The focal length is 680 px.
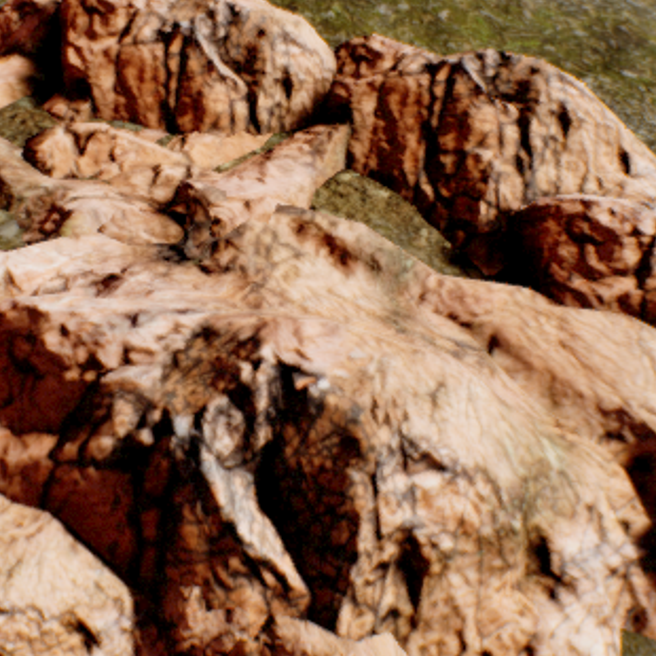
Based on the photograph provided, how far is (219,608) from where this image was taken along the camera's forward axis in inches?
748

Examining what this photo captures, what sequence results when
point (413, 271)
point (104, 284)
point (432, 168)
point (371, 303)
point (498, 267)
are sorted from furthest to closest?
point (432, 168) > point (498, 267) > point (413, 271) > point (371, 303) > point (104, 284)

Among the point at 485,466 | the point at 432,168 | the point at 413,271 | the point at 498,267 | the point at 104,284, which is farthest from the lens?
the point at 432,168

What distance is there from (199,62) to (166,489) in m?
26.8

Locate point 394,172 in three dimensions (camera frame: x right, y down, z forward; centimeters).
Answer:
(370, -895, 3803)

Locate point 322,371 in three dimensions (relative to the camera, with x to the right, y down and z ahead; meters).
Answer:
(-0.24, 1.11, 20.47)

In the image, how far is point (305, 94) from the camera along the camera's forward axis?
133 ft

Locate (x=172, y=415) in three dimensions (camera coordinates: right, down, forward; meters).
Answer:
(-4.49, 2.37, 19.68)

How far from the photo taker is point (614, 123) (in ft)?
132

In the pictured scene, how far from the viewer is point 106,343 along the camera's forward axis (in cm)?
2097

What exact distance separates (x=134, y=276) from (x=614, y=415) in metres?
18.9

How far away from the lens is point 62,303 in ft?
70.4

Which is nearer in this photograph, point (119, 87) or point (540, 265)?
point (540, 265)

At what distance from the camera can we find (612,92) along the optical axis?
50801 mm

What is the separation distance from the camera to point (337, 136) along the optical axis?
38.5 metres

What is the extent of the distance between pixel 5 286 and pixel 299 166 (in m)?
17.5

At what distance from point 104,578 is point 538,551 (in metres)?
12.9

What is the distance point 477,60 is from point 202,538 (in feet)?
107

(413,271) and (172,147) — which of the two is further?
(172,147)

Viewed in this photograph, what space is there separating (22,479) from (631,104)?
47.7 meters

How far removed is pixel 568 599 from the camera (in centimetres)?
2289

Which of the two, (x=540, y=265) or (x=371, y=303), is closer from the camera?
(x=371, y=303)

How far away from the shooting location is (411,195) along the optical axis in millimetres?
37419
